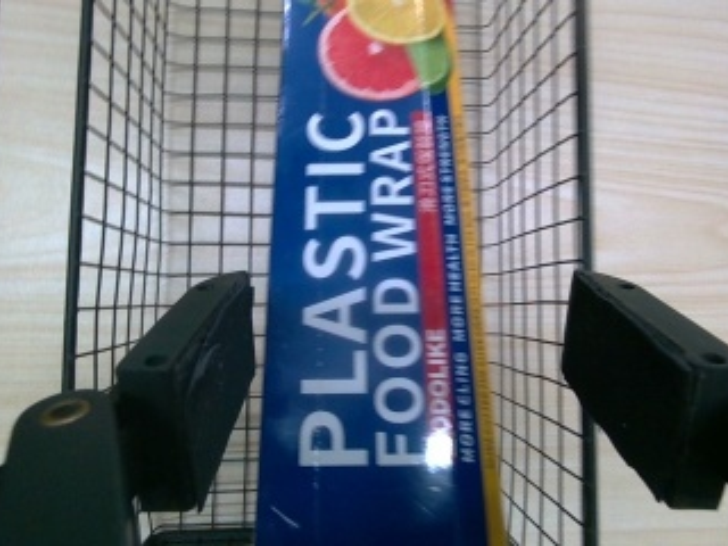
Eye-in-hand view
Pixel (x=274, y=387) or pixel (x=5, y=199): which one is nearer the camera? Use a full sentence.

Between pixel (x=274, y=387) and pixel (x=5, y=199), the one that comes first in depth is pixel (x=274, y=387).

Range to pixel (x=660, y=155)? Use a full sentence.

From where the picture was taken, pixel (x=660, y=155) is about 24.0 cm away.

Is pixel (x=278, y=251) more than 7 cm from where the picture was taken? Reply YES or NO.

YES.

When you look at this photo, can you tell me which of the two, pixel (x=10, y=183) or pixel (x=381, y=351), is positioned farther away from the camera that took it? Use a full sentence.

Of the pair pixel (x=10, y=183) and pixel (x=381, y=351), the one farther out is pixel (x=10, y=183).

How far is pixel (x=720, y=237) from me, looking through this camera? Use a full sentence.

As far as I can tell, pixel (x=720, y=237) is 24.1 cm from the camera.

